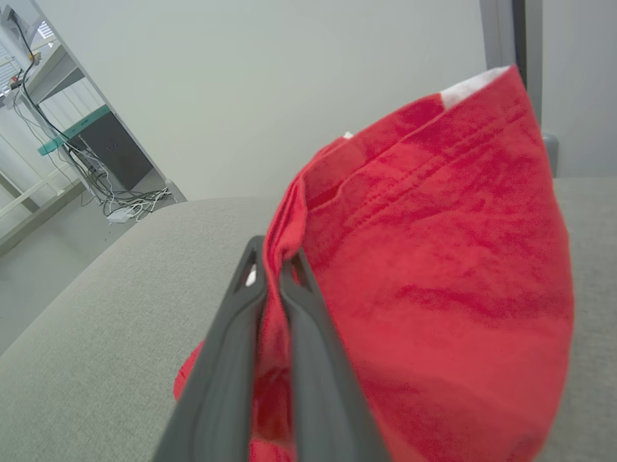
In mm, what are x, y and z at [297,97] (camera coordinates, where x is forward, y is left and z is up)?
(624, 23, 268)

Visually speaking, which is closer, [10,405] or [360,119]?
[10,405]

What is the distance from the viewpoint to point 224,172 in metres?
0.91

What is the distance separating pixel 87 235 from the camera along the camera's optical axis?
181.1cm

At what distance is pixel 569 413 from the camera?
0.513 ft

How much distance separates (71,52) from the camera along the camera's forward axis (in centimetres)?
82.2

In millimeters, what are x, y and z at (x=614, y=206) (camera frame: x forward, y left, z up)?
(245, -227, 18)

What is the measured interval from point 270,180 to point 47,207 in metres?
2.72

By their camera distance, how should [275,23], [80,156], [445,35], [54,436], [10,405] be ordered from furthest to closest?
[80,156], [275,23], [445,35], [10,405], [54,436]

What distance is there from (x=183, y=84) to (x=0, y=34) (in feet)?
3.62

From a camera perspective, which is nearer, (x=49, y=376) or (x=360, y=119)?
(x=49, y=376)

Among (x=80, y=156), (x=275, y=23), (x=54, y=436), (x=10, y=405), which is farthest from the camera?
(x=80, y=156)

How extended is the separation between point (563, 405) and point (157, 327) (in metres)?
0.32

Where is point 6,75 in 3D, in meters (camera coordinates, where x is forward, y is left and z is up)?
(2.122, 2.346, 1.218)

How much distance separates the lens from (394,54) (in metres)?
0.50

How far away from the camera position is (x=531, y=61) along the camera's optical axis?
444mm

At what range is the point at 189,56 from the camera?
66.4 cm

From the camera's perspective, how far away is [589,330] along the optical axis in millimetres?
182

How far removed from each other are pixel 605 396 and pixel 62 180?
3422 mm

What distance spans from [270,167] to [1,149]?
9.140 feet

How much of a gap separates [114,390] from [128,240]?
1.093ft

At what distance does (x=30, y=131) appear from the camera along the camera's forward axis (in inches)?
90.96

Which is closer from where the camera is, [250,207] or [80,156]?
[250,207]
